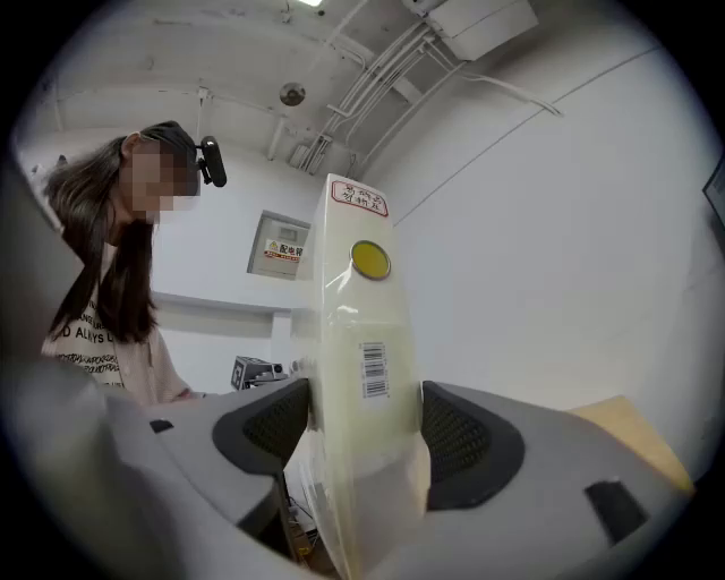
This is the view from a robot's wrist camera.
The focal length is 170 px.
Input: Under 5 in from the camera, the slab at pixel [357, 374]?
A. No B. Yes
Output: B
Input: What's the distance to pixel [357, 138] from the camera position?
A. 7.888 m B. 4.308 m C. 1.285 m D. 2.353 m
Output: C
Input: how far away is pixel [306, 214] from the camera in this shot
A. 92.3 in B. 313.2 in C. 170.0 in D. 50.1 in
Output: D
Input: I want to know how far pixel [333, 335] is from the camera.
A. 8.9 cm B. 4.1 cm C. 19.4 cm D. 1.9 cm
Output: A
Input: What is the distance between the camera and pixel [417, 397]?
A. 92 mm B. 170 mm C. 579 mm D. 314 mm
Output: A
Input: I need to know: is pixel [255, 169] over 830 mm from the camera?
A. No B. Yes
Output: B
